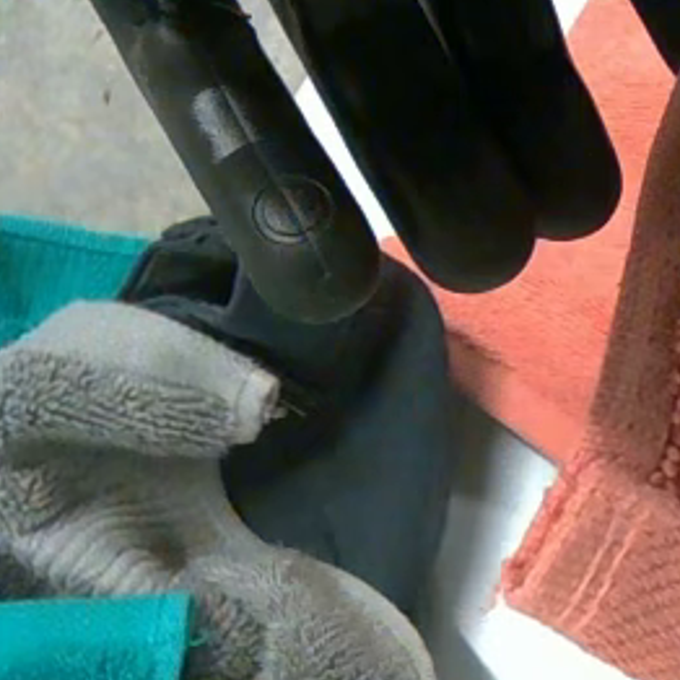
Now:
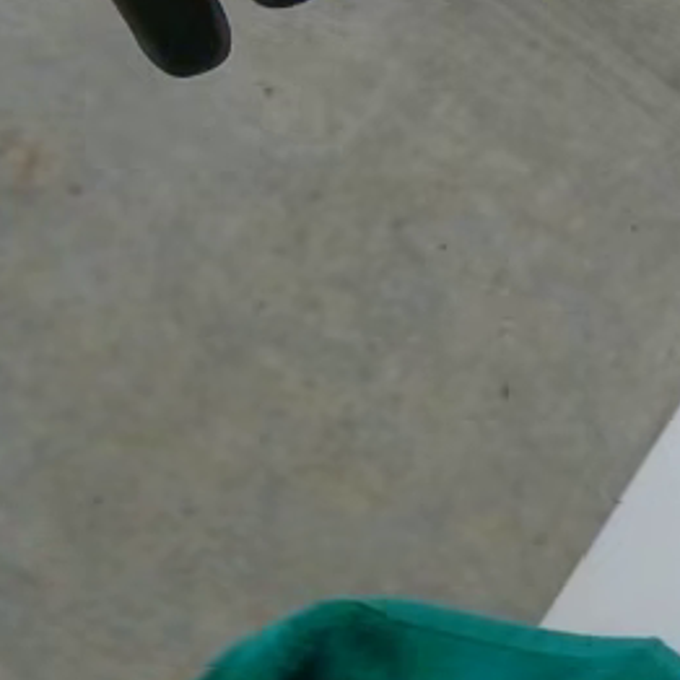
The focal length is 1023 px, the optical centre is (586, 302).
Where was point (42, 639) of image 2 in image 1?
out of view
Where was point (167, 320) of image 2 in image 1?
out of view
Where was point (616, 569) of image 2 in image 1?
hidden
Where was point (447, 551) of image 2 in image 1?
hidden
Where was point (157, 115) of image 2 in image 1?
out of view
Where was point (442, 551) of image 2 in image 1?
hidden
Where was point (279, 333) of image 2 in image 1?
out of view
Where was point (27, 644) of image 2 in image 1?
out of view
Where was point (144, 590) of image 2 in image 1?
out of view
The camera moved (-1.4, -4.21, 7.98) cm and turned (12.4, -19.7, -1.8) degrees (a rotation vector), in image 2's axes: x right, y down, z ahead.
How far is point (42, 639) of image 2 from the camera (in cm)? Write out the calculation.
Match in image 1: out of view, so can't triangulate
Estimated depth ≈ 59.0 cm
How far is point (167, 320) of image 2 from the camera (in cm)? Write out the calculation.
Match in image 1: out of view, so can't triangulate
Estimated depth ≈ 59.6 cm
